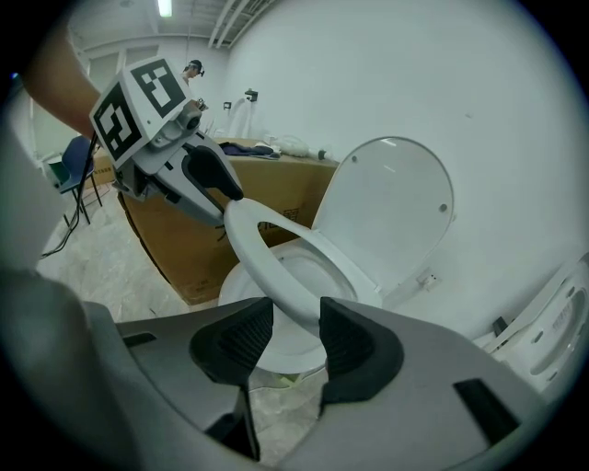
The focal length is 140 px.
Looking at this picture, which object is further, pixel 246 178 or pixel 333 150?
pixel 333 150

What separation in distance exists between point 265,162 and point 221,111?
2.744m

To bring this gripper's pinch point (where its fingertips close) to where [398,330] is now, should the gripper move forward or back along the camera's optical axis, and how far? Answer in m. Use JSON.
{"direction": "back", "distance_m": 0.061}

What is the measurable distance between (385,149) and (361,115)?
365 millimetres

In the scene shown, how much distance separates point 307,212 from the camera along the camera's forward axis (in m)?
0.636

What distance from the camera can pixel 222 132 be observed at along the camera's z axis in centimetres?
153.3

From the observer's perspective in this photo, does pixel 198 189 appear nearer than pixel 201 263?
Yes

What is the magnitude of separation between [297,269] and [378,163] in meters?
0.445

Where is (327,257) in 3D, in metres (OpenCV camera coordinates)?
(0.105, 0.083, 0.456)

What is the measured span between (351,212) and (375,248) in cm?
13.1

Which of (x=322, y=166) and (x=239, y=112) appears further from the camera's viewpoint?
(x=239, y=112)

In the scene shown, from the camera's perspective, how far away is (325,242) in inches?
19.27

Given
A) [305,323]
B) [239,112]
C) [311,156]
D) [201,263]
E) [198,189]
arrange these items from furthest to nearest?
[239,112] → [311,156] → [201,263] → [198,189] → [305,323]

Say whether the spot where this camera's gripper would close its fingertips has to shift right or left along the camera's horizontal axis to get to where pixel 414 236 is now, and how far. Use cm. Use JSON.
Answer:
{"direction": "right", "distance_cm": 30.1}

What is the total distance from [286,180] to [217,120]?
9.012ft

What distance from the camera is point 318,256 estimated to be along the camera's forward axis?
483 millimetres

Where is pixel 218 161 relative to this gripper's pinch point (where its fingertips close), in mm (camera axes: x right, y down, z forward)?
(-103, -154, 65)

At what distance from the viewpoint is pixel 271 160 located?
0.383 meters

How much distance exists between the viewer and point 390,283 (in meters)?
0.341

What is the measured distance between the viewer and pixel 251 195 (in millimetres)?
414

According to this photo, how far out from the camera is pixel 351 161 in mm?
382

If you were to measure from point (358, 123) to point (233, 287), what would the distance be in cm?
80.3

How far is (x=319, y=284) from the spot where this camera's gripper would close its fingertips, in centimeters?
43.6

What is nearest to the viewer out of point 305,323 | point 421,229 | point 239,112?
point 305,323

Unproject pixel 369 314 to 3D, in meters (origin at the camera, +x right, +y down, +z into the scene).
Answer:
(0.041, 0.046, 0.066)

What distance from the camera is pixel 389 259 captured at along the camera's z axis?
0.340 meters

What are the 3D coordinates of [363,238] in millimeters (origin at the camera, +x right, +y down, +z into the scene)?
(203, 19, 396)
